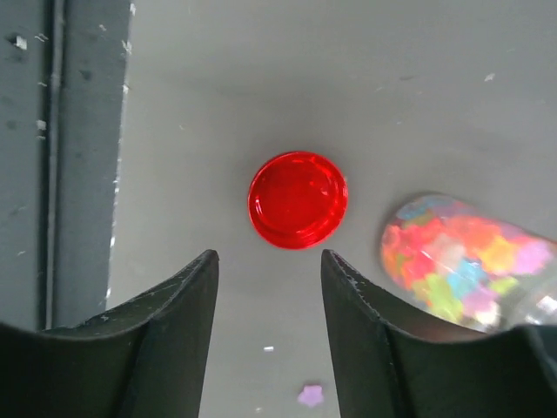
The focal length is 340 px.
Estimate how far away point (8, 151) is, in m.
0.182
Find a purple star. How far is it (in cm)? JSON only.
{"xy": [310, 396], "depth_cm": 28.8}
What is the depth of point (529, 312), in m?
0.174
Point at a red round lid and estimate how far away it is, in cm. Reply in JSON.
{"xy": [298, 192], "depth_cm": 22.2}
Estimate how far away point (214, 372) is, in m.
0.261
